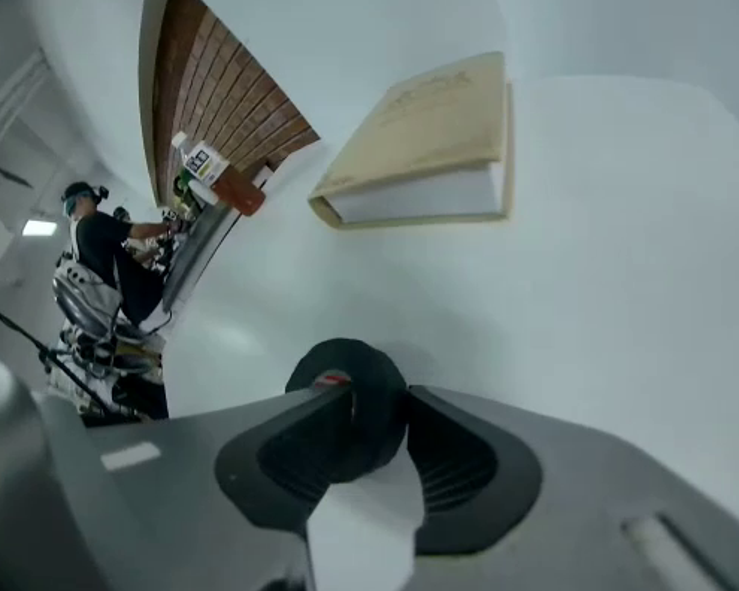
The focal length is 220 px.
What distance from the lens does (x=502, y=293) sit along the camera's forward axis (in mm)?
99

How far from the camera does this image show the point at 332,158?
0.312m

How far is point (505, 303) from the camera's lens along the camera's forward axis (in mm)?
97

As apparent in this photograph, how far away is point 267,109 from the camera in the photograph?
1.830ft

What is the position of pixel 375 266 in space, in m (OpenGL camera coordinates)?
(0.004, 0.020, -0.156)

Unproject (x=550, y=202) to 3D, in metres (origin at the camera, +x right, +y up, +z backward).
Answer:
(0.103, 0.053, -0.100)

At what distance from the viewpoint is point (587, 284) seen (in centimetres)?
7.6

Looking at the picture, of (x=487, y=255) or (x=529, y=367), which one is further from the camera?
(x=487, y=255)

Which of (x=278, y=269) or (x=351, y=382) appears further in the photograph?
(x=278, y=269)

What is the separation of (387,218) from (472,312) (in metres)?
0.094

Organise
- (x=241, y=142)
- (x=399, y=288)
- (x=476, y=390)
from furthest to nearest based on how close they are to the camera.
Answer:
(x=241, y=142) → (x=399, y=288) → (x=476, y=390)

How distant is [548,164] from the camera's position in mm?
108

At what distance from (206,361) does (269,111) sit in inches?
29.31

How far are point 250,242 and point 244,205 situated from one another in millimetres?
105

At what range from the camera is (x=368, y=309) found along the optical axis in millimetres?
143

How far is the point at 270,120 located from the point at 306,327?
2.585 feet

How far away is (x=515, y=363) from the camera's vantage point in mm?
84
